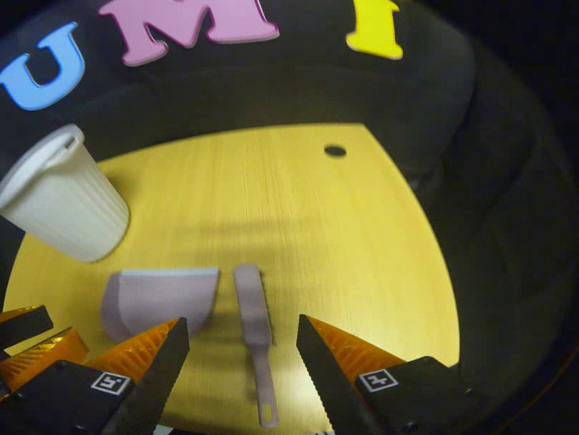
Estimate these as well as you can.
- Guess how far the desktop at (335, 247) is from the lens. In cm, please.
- 29.8 cm
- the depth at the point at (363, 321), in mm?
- 240 mm
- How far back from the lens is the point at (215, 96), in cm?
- 35.5 cm
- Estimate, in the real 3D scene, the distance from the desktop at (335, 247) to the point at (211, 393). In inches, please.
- 10.2 in
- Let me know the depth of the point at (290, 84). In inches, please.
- 14.1 in
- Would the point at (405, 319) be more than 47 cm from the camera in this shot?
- nope
